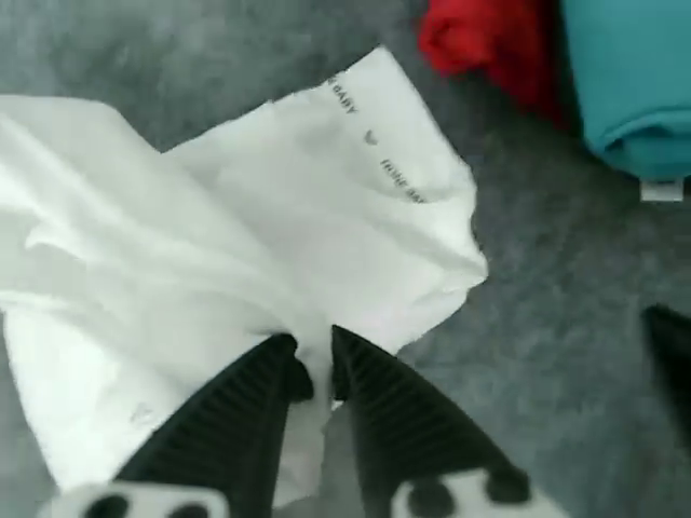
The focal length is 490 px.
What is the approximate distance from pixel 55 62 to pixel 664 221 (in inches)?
10.73

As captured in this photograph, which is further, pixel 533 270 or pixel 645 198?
pixel 533 270

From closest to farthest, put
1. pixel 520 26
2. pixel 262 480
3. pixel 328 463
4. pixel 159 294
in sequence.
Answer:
pixel 262 480
pixel 159 294
pixel 520 26
pixel 328 463

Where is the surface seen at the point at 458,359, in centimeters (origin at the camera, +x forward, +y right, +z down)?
(20.9, 4.9, 4.2)

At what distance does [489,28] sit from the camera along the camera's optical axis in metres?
0.177

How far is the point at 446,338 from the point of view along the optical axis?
209mm

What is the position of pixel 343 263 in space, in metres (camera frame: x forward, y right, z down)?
(0.185, 0.000, 0.001)

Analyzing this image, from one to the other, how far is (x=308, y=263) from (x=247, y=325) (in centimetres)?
4.8

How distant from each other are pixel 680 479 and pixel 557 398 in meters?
0.064

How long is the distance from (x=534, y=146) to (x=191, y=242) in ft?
0.495

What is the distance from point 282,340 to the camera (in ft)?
0.409

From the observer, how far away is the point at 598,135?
5.35 inches

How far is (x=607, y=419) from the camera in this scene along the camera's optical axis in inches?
8.22

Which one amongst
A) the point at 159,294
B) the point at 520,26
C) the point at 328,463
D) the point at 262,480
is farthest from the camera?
the point at 328,463

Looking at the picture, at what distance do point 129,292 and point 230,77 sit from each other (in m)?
0.113

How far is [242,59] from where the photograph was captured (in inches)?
8.33

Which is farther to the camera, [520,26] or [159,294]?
[520,26]

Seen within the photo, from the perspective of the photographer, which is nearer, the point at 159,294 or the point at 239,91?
the point at 159,294

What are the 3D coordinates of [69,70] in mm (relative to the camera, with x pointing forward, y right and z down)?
(211, -118, -82)

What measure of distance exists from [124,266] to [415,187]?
0.351 feet

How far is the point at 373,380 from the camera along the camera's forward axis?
0.362 ft

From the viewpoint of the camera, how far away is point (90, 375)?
139 mm

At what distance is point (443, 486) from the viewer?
76 mm
